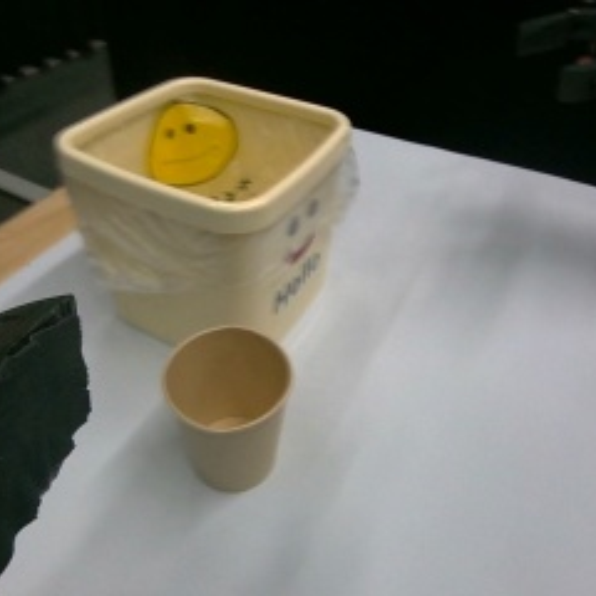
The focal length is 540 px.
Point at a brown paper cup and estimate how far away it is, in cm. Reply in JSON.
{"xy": [227, 406], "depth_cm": 36.2}
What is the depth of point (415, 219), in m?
0.558
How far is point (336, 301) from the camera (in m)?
0.465
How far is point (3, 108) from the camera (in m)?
2.279
